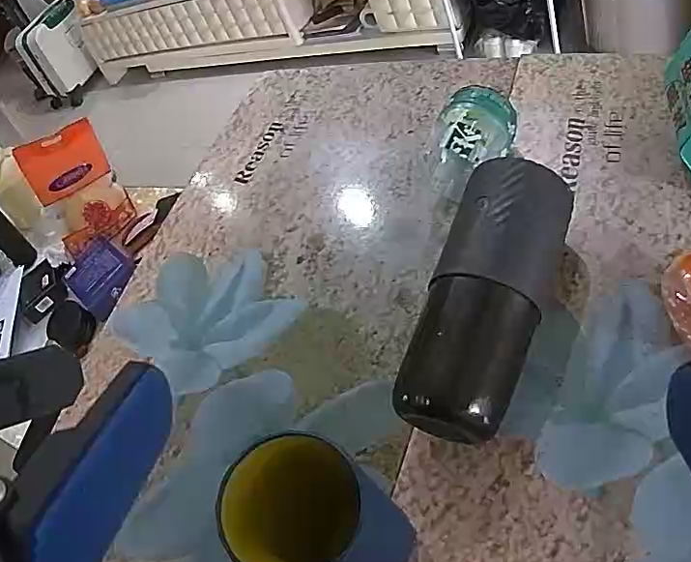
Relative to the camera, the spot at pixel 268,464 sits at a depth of 28.6 cm.
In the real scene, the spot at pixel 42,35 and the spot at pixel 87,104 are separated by 42.0 cm, point to point.
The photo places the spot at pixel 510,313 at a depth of 33.2 cm.
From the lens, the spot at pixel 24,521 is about 7.5 cm away.
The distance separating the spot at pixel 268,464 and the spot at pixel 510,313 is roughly 15.9 cm.
